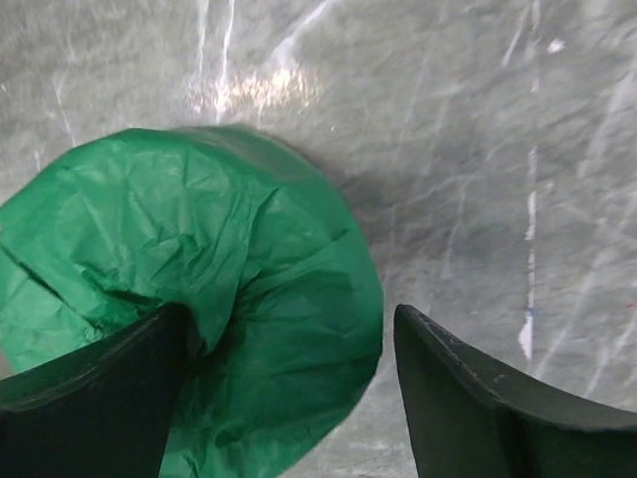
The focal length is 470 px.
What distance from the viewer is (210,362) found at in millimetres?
126

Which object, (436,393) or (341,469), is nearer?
(436,393)

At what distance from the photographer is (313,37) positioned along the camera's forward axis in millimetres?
216

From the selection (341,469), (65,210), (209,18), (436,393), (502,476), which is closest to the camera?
(502,476)

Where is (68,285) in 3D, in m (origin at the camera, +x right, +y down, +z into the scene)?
(-0.067, 0.012, 0.124)

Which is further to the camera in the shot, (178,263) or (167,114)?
(167,114)

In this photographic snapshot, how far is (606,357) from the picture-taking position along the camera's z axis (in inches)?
9.51

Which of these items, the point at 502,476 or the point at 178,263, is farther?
the point at 178,263

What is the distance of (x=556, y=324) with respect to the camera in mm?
239

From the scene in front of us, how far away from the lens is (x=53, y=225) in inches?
4.78

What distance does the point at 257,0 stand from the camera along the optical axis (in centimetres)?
21.4

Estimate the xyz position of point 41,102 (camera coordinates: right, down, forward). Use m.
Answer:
(-0.137, -0.068, 0.229)

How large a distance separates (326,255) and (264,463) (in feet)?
0.21

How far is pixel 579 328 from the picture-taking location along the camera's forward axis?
239 mm

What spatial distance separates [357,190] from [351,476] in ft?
0.54

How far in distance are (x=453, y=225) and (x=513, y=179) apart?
35mm

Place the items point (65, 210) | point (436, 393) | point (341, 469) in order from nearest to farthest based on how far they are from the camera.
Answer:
point (436, 393)
point (65, 210)
point (341, 469)

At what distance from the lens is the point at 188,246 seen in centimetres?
11.8

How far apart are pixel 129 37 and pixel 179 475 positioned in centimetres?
19.1

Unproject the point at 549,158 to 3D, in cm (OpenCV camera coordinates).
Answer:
(10.8, -3.8, 22.2)

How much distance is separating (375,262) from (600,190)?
0.365 ft

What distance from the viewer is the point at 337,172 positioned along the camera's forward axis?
229mm

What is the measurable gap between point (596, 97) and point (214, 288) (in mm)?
197
